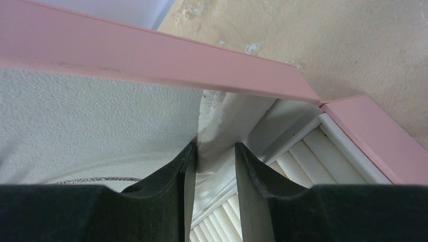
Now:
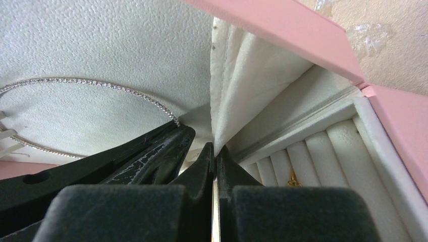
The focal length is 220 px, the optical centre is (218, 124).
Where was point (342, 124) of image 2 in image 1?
moved
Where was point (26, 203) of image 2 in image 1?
moved
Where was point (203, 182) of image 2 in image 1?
on the gripper
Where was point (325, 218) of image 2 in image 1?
on the gripper
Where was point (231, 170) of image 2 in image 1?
on the gripper
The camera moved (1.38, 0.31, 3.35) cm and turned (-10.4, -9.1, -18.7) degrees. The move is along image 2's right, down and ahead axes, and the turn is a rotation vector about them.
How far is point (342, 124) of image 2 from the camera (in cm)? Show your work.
Match in image 1: it moved, so can't triangulate
Depth ≈ 9.0 cm
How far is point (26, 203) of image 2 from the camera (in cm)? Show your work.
Match in image 1: it moved, so can't triangulate
Depth ≈ 7.8 cm
